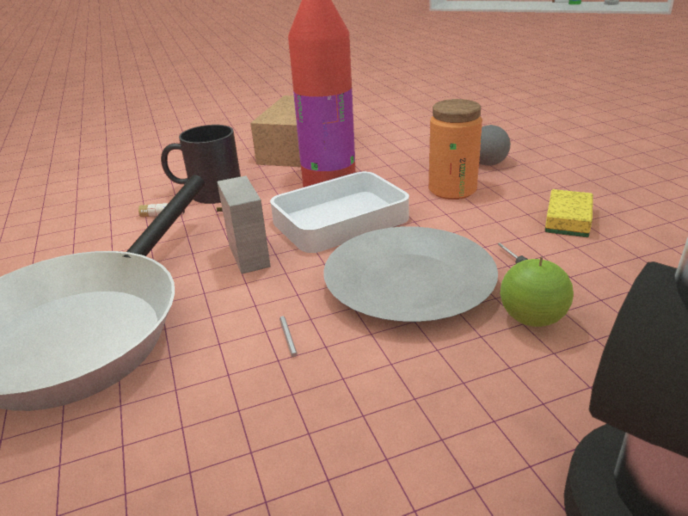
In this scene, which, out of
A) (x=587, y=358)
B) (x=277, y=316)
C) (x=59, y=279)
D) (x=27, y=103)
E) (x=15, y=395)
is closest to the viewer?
(x=15, y=395)

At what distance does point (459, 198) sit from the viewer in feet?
2.817

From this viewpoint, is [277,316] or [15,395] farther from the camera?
[277,316]

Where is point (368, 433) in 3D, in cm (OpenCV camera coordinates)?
(2.1, 15.1, 49.2)

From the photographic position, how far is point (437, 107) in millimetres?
818

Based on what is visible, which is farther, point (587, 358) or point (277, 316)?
point (277, 316)

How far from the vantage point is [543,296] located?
561mm

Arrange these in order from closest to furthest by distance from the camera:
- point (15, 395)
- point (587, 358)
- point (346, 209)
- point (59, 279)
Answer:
point (15, 395) → point (587, 358) → point (59, 279) → point (346, 209)

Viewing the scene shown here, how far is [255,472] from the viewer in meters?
0.464

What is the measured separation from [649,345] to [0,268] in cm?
76.9

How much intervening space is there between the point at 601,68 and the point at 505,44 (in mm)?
373

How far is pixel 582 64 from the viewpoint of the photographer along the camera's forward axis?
148.6 centimetres

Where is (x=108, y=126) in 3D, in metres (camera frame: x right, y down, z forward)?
(-0.516, -0.288, 1.256)

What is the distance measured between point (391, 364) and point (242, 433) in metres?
0.158

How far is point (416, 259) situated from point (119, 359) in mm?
366

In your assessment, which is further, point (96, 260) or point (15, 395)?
point (96, 260)

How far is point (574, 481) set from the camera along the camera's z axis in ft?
1.323

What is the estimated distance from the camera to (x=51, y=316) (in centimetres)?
65.5

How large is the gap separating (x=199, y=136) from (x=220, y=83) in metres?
0.667

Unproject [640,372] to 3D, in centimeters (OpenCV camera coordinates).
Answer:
(16.2, 6.3, 31.3)

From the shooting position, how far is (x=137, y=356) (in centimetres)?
55.9

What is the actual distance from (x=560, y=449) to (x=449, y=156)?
18.41 inches

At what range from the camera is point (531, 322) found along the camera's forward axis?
1.895 ft
